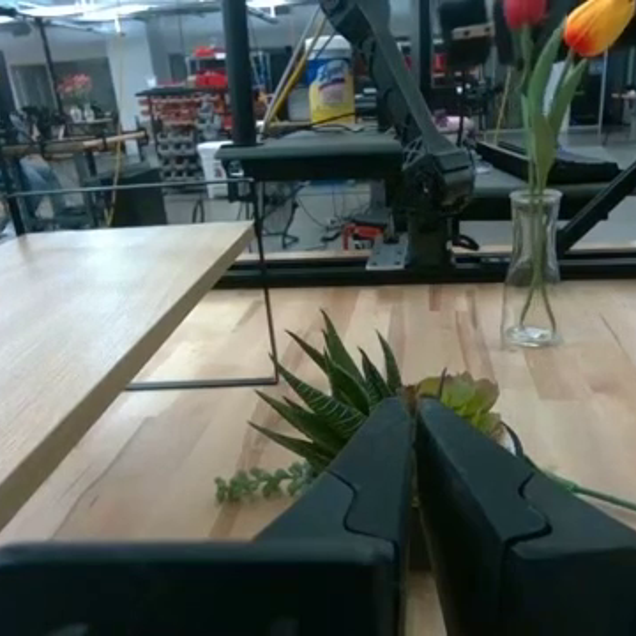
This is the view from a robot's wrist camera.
lateral and vertical gripper move to the green leaf at pixel (313, 426) (m; positive means right and down): -0.035, 0.099
jaw tips to the green leaf at pixel (313, 426) forward along the gripper's pointing direction (m): 0.169
